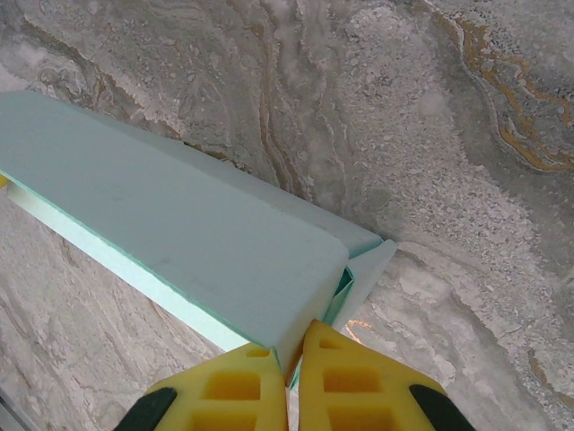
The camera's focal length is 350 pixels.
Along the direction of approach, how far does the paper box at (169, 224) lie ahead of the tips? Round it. 3 cm.
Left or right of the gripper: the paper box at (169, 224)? Left.
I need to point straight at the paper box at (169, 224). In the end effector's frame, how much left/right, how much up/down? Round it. 4 cm left, 2 cm up.
